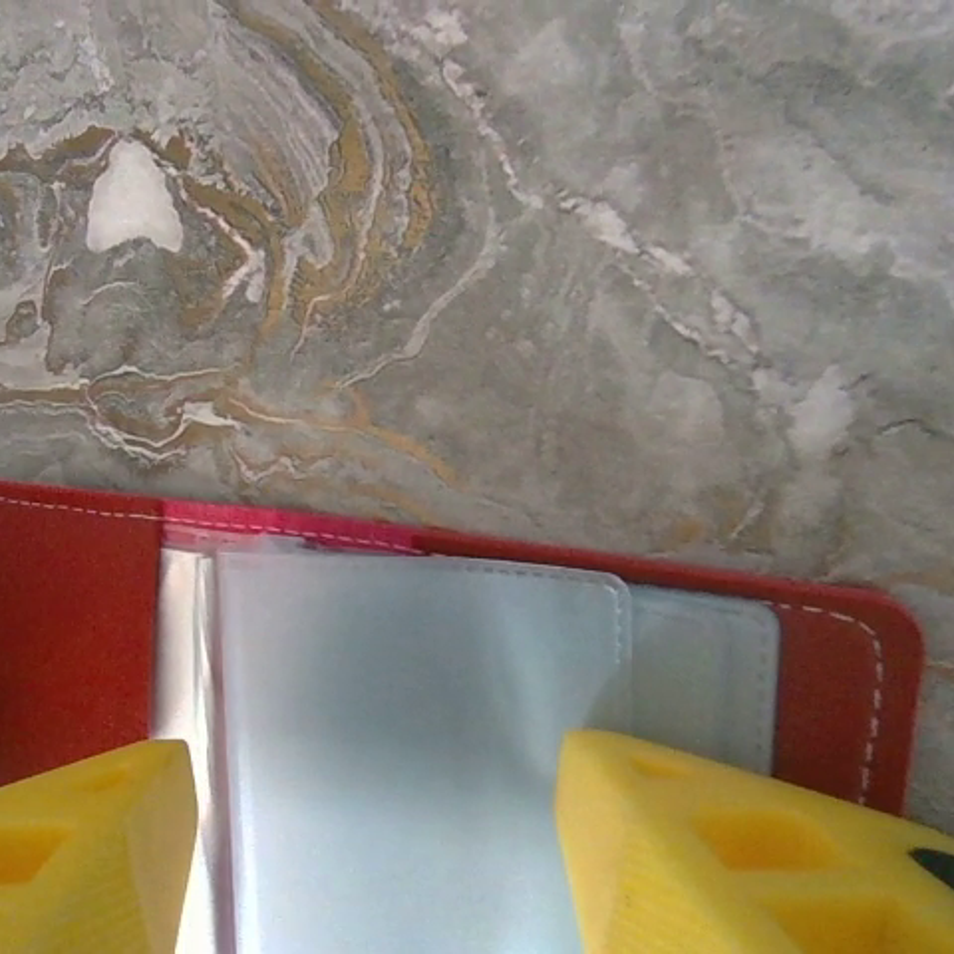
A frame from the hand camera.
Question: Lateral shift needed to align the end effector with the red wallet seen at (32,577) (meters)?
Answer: left: 0.059

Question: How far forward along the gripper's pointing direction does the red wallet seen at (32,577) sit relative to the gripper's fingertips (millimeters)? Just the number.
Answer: 46

